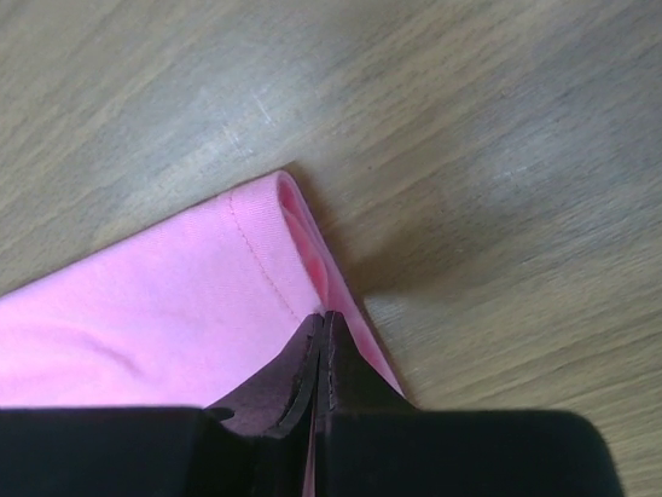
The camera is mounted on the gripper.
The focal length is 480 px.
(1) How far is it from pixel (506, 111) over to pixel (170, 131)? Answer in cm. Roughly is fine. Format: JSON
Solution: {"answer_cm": 10}
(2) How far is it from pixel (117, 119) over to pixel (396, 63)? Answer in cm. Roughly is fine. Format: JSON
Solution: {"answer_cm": 9}
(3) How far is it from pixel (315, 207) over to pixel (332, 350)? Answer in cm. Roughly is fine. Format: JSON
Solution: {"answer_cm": 6}
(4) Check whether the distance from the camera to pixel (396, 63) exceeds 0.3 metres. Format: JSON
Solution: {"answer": false}
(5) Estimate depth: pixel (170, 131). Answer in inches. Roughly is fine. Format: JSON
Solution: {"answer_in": 6}
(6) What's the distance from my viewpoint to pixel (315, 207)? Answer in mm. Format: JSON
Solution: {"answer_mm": 150}
